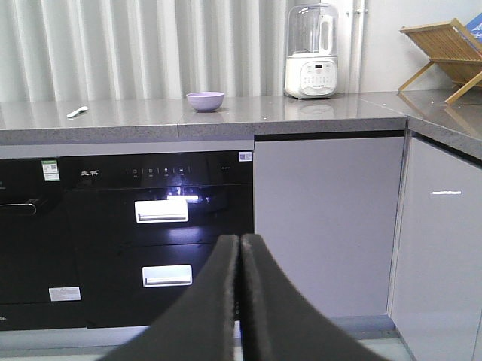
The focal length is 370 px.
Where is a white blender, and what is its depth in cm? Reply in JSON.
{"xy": [310, 53], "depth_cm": 154.2}
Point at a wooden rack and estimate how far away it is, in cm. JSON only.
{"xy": [443, 56], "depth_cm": 150.0}
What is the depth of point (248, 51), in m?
1.701
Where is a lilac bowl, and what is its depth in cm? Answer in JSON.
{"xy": [205, 100], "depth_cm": 127.1}
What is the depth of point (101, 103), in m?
1.585
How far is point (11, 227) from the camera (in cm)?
119.8
